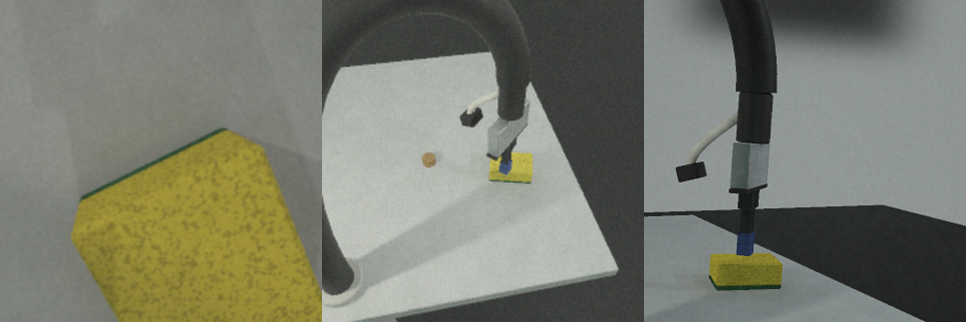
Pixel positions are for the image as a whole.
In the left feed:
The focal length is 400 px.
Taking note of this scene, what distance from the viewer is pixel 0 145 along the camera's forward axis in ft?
0.496

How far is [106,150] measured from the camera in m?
0.157

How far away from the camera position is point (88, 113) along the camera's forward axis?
153 mm

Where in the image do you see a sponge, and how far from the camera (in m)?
(214, 287), 0.131 m

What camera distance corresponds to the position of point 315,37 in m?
0.157

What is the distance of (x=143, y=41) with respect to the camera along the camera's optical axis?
150mm

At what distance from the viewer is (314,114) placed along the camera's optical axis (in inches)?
6.44

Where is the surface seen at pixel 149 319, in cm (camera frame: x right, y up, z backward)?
(-0.4, -5.3, -13.1)

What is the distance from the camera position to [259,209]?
4.99 inches

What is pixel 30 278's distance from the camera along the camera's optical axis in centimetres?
16.4
